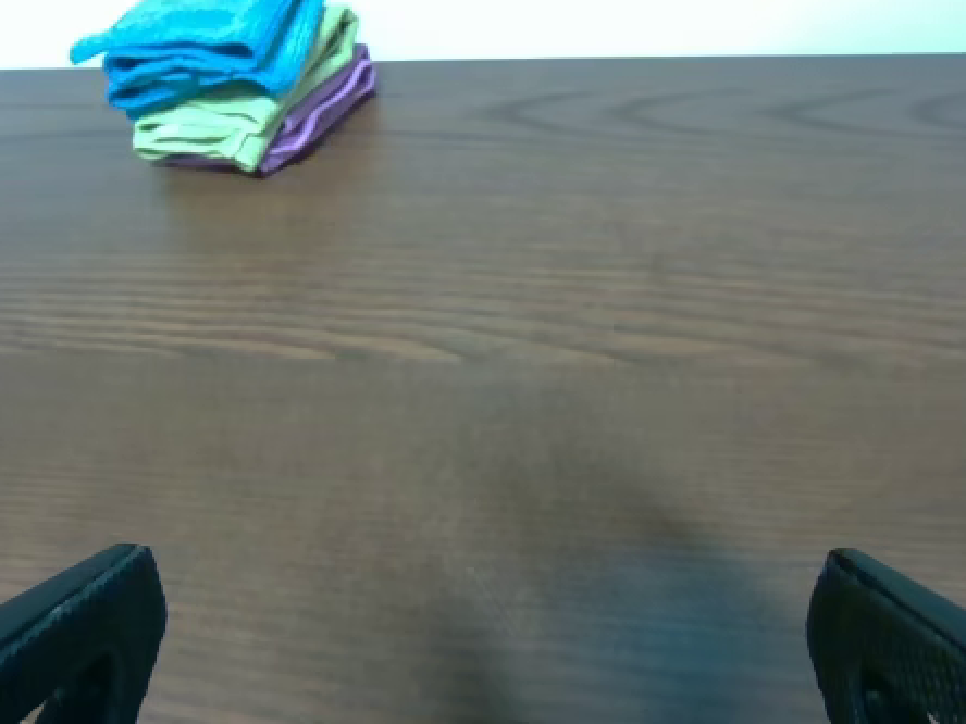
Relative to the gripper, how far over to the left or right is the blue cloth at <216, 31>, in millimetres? My estimate is 153mm to the left.
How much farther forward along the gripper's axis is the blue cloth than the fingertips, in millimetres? 373mm along the approach axis.
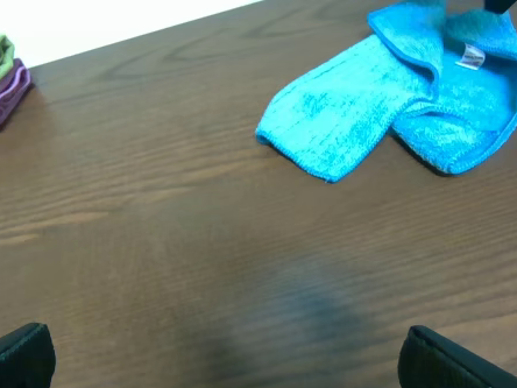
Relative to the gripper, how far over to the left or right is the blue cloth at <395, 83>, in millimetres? My estimate is 149mm to the right.
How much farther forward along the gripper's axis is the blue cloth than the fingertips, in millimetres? 270mm along the approach axis.
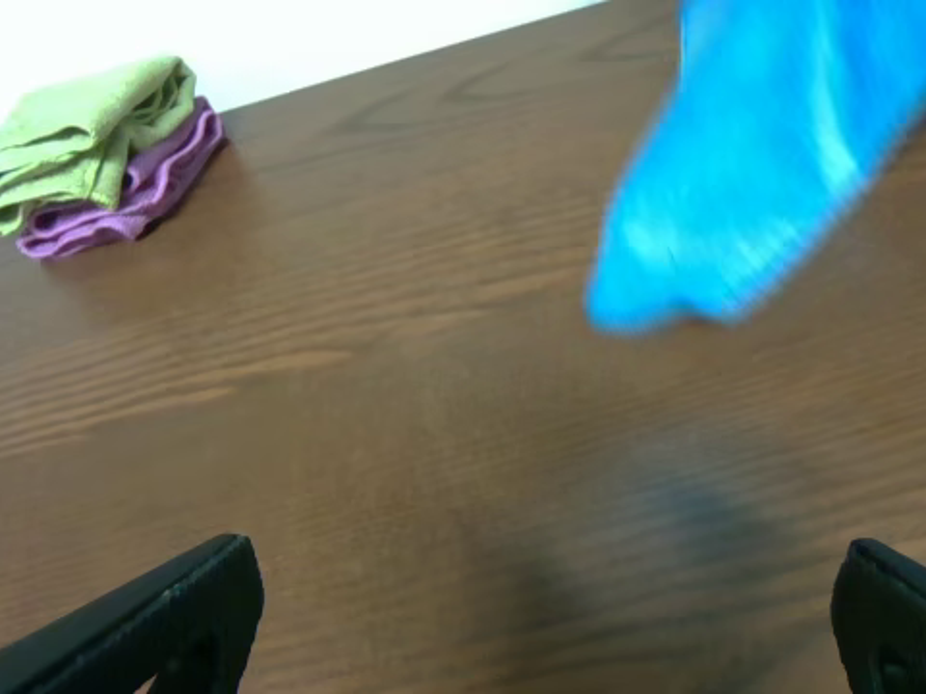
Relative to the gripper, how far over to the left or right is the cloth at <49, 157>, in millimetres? My estimate is 291mm to the left.
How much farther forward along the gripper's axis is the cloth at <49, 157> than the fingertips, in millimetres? 307mm along the approach axis.
